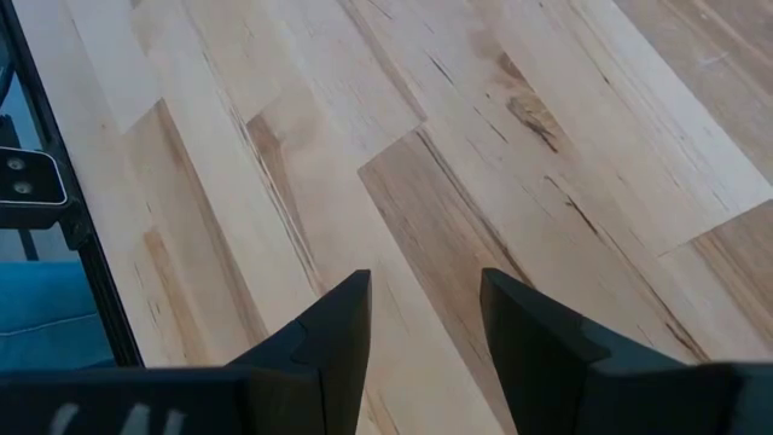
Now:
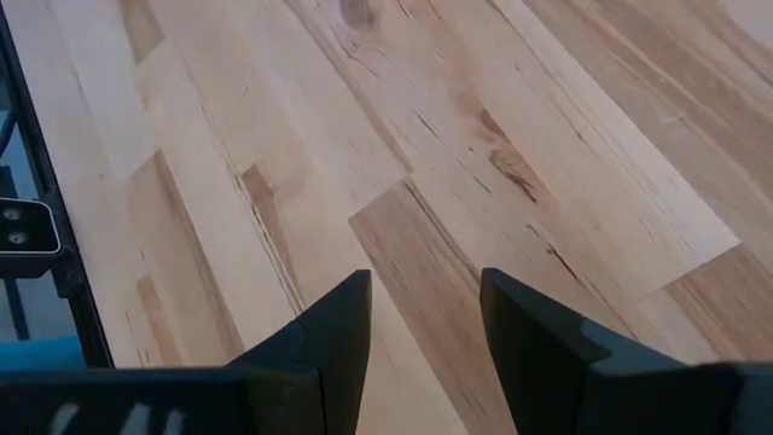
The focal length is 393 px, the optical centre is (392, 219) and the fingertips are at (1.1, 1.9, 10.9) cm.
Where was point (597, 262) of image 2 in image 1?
[618, 216]
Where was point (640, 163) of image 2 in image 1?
[672, 110]
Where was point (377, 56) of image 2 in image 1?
out of view
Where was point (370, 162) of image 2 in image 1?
[380, 110]
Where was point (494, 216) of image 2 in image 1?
[511, 167]
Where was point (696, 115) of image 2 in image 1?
[739, 55]
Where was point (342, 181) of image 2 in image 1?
[351, 131]
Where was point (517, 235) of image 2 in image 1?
[534, 186]
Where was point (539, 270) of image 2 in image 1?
[557, 224]
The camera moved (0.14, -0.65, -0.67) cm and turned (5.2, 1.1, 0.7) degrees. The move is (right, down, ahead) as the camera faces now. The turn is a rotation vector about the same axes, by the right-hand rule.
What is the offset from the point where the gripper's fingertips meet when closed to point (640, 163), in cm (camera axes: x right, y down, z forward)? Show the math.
Same point in image 1: (672, 110)
Lens distortion: small, but there's too little parallax to triangulate reliably
Depth ~ 16.2 cm
Right of the camera = (x - centre x) * depth / focal length = (640 - 392) * 16.2 / 393 = 10.2 cm
Down from the camera = (y - centre y) * depth / focal length = (163 - 219) * 16.2 / 393 = -2.3 cm
From the fingertips = (right, down, depth) - fingertips = (10.2, -2.3, 16.2) - (1.1, 1.9, 10.9) = (9.1, -4.2, 5.3) cm
Between the fingers? no
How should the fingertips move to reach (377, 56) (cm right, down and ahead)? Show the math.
Same point in image 1: out of view, so can't triangulate
Depth ~ 21.1 cm
Right of the camera = (x - centre x) * depth / focal length = (377 - 392) * 21.1 / 393 = -0.8 cm
Down from the camera = (y - centre y) * depth / focal length = (56 - 219) * 21.1 / 393 = -8.8 cm
From the fingertips = (right, down, depth) - fingertips = (-0.8, -8.8, 21.1) - (1.1, 1.9, 10.9) = (-1.9, -10.7, 10.2) cm
Between the fingers? no
